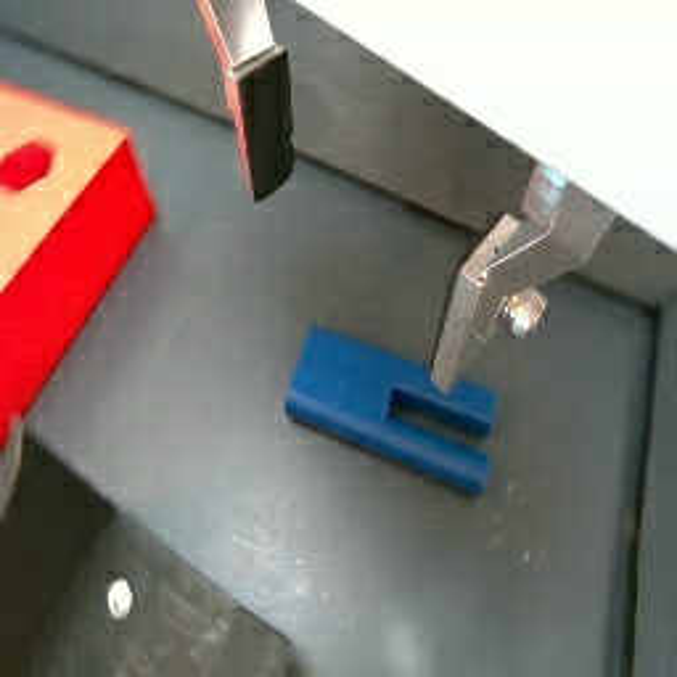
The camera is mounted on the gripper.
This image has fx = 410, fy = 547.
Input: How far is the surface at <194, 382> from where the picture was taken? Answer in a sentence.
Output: Relative to the camera, the surface at <194, 382> sits at a depth of 23.0 cm.
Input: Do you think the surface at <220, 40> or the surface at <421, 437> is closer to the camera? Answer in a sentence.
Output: The surface at <220, 40> and the surface at <421, 437> differ in depth, and the closer of them is the surface at <220, 40>.
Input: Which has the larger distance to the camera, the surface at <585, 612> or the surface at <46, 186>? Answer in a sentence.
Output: Of the surface at <585, 612> and the surface at <46, 186>, the camera is farther from the surface at <46, 186>.
